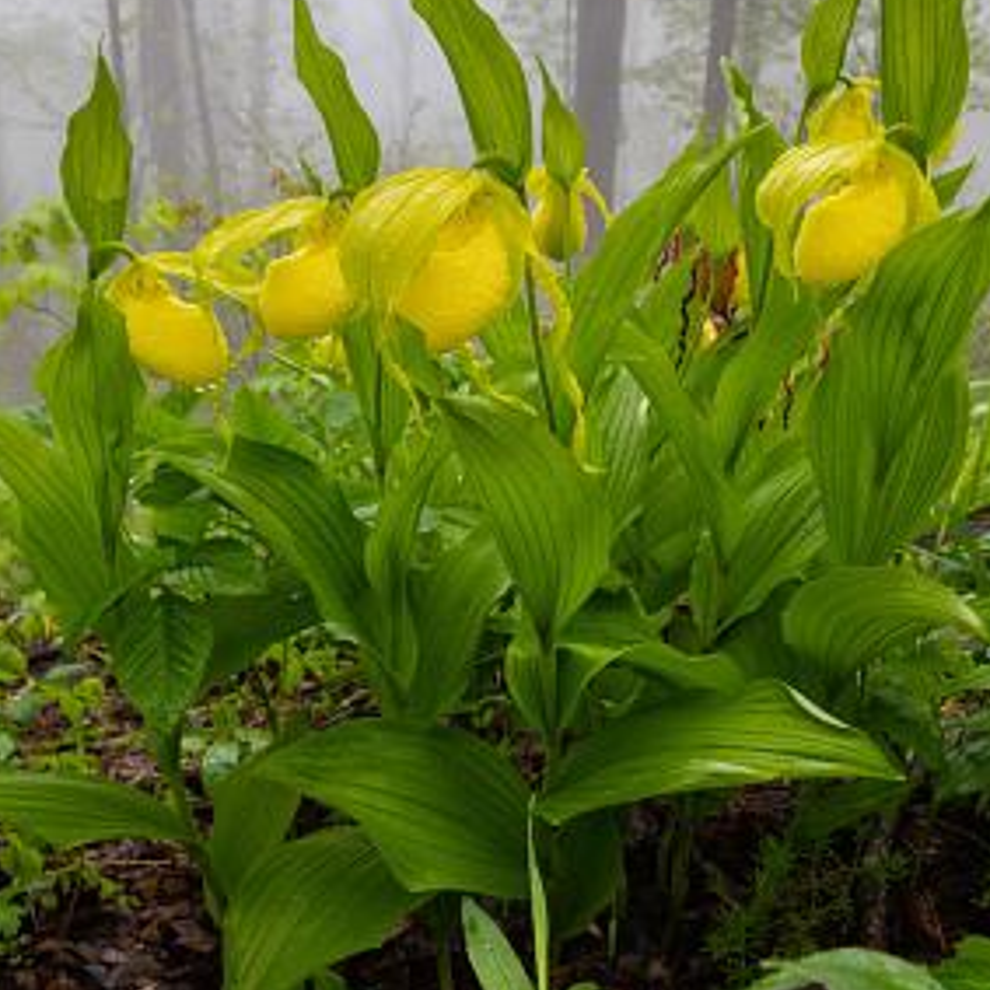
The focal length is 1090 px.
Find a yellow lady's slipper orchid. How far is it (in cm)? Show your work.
Location: (435, 253)
Edges: (344, 250), (526, 257)
Size in pixels = √((526 − 344)² + (257 − 250)²) = 182 px
True size ≈ 6.0 cm
Depth = focal length × true size ÷ size in pixels = 1090 × 6.0 ÷ 182 = 35.9 cm
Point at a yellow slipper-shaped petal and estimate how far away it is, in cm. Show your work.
Location: (460, 281)
Edges: (428, 348), (491, 215)
Size in pixels = √((491 − 428)² + (348 − 215)²) = 147 px
True size ≈ 4.9 cm
Depth = focal length × true size ÷ size in pixels = 1090 × 4.9 ÷ 147 = 36.3 cm
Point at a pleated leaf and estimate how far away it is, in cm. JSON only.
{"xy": [900, 386], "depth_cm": 42.4}
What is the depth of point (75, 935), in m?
0.545
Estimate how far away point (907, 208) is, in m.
0.398
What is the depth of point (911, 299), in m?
0.406
